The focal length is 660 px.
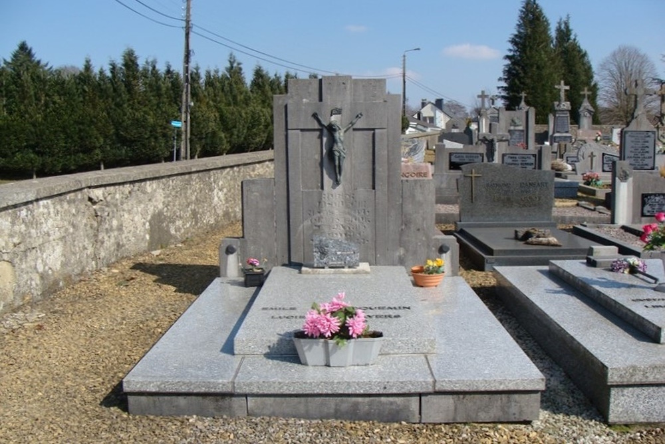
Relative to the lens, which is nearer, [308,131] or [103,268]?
[308,131]

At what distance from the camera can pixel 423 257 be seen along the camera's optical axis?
7.59 m

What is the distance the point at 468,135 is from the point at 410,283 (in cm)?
2694

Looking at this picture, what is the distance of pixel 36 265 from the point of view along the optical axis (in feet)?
23.8

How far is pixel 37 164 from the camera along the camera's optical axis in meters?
16.4

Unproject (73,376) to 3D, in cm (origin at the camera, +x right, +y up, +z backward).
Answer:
(-207, -123, -524)

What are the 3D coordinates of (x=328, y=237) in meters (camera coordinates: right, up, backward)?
(-0.05, -0.18, -7.34)

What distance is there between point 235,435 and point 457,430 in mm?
1458

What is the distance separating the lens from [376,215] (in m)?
7.50

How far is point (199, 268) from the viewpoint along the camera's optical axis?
30.1 feet

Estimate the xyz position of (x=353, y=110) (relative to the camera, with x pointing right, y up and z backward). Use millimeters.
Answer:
(238, 1261, -7465)

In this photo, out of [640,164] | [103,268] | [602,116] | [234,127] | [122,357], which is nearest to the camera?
[122,357]

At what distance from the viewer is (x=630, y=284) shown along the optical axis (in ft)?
20.3

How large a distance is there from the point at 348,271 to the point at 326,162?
1326 millimetres

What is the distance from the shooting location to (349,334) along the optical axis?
15.2 feet

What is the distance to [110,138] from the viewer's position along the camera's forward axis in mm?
17562

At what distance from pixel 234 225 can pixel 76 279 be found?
5529 mm

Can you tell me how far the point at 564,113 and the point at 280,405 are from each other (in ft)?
101

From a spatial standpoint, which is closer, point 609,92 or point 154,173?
point 154,173

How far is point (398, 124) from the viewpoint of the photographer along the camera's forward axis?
750 centimetres

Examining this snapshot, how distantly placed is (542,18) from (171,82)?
37.0 m

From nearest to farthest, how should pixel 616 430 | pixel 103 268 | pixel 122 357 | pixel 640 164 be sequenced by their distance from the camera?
pixel 616 430
pixel 122 357
pixel 103 268
pixel 640 164
